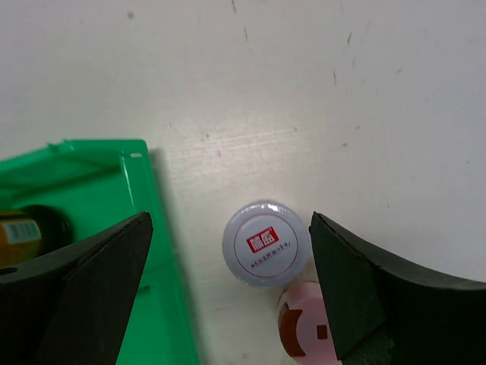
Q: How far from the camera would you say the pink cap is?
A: 193 millimeters
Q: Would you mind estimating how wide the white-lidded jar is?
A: 61 millimeters
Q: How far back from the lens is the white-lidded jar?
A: 207 millimeters
